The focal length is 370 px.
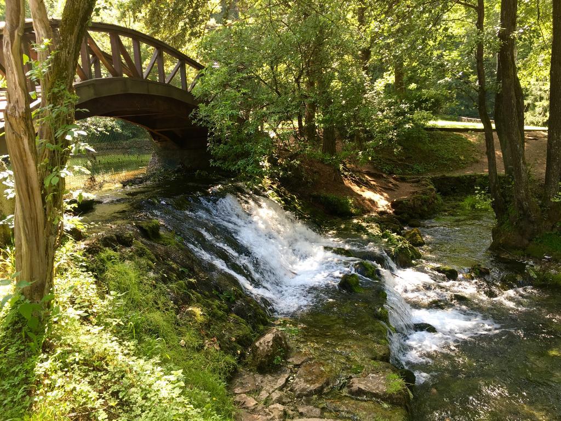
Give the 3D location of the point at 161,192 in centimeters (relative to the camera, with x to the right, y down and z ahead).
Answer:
(-358, -55, 1119)

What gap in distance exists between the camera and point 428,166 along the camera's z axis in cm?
1842

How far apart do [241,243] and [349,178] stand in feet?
24.9

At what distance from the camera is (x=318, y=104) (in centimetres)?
1196

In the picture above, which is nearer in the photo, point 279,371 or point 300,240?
point 279,371

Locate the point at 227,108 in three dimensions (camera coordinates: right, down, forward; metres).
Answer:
(-1.45, -2.78, 10.05)

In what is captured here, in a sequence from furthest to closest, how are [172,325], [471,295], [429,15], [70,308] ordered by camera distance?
[429,15], [471,295], [172,325], [70,308]

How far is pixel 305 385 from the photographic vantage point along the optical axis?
15.8ft

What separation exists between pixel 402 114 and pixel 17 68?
13.1 metres

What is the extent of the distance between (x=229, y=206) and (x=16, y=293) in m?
7.15

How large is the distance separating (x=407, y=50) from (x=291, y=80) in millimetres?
3773

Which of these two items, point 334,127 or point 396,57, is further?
point 334,127

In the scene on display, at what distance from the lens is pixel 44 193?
12.0ft

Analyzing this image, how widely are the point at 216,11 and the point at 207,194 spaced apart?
26.1 ft

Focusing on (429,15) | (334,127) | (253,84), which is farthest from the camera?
(334,127)

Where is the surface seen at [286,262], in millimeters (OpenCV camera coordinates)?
(144, 1307, 9250)

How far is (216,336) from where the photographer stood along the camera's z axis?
5.36 m

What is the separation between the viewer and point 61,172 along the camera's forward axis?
3.38 metres

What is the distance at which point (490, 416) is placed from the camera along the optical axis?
4.65 meters

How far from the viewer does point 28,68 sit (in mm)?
8367

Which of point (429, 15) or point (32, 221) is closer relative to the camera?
point (32, 221)

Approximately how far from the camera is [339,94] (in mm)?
11781

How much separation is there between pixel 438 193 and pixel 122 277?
1451 cm
